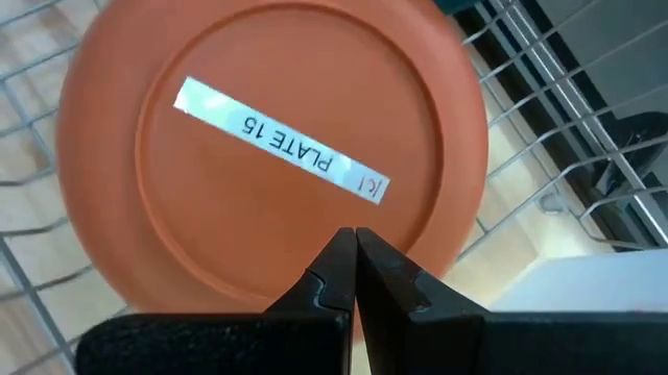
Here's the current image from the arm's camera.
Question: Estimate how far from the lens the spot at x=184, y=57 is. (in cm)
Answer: 12cm.

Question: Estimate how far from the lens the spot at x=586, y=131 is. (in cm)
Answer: 23cm.

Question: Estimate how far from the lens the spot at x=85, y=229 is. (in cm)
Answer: 12cm.

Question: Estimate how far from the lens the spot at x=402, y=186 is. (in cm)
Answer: 15cm.

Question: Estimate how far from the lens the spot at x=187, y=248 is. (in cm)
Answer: 13cm.

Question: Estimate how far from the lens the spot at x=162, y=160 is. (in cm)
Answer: 12cm.

